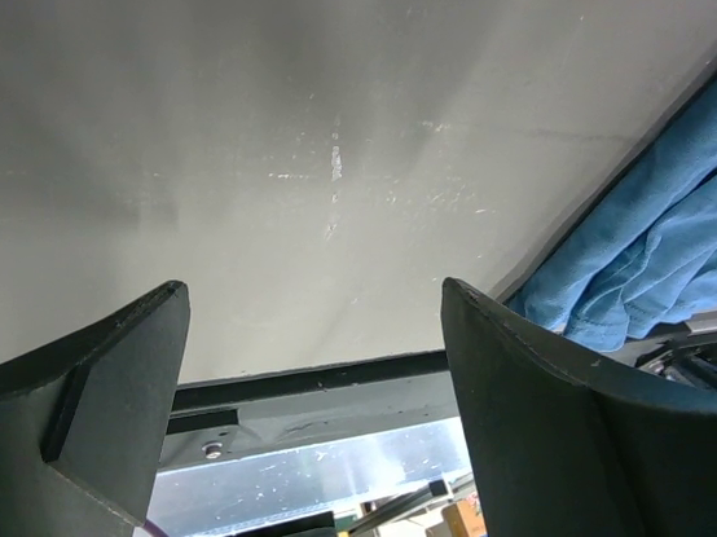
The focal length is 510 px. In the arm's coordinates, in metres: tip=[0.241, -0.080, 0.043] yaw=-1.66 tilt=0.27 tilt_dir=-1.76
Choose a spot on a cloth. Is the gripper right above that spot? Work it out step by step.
Cloth: pixel (634, 268)
Where the gripper would land: (286, 208)
Gap right in the picture ≈ 0.168 m
Gap up in the picture ≈ -0.079 m
Picture right, in the arm's axes = (cos(yaw), sin(yaw)) = (cos(-1.66), sin(-1.66)) = (-0.089, -0.996)
Picture up, in the arm's axes = (-sin(yaw), cos(yaw)) = (0.996, -0.089)
Move = gap right × picture right + gap up × picture up = 0.168 × (-0.089, -0.996) + (-0.079) × (0.996, -0.089) = (-0.094, -0.160) m
Target = tip + move = (0.241, -0.080) + (-0.094, -0.160) = (0.147, -0.240) m
Length of the move = √((-0.094)² + (-0.160)²) = 0.186 m
Lined up (within 0.02 m)? 0.186 ≥ 0.02, so no
